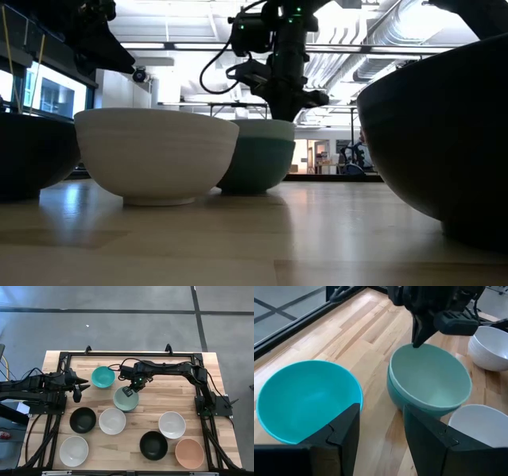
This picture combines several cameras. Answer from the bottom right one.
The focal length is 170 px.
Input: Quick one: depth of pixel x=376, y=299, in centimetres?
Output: 65.9 cm.
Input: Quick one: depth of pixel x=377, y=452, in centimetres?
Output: 29.0 cm.
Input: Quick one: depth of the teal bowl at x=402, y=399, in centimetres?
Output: 29.4 cm.
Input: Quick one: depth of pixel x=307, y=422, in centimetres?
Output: 28.0 cm.
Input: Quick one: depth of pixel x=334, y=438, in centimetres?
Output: 6.2 cm.
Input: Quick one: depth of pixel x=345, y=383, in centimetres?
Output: 29.7 cm.
